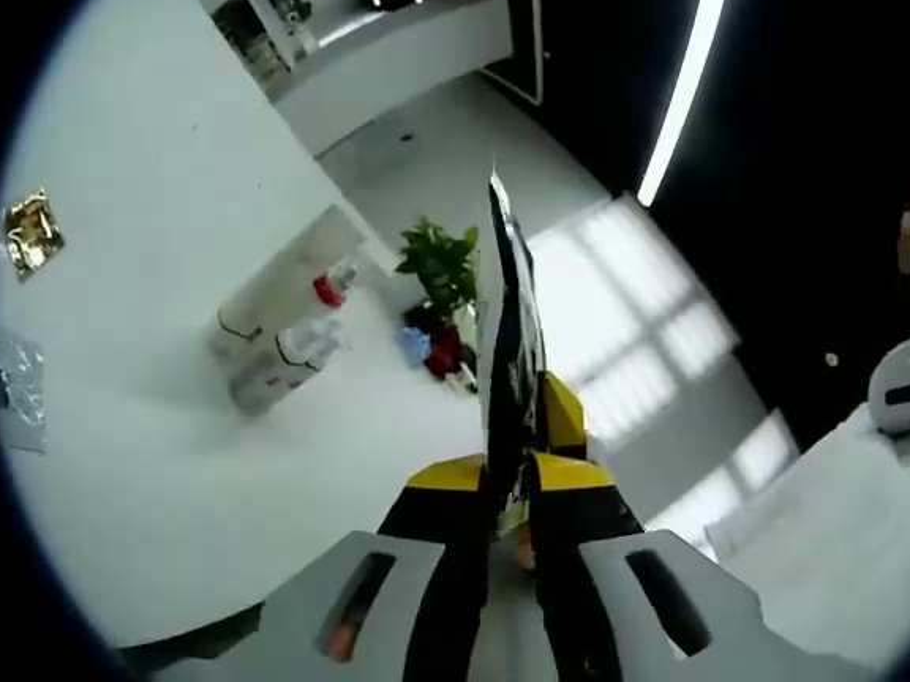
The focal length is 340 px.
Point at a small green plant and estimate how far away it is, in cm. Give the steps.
Location: (455, 291)
Endpoints: (436, 313), (438, 226)
Size in pixels = √((438 − 436)² + (313 − 226)²) = 87 px
Physical size ≈ 29.9 cm
Distance from the camera = focal length × physical size / size in pixels = 340 × 29.9 / 87 = 116.9 cm
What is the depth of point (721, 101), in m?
1.60
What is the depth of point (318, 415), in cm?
35.0
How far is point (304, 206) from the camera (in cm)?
68.9
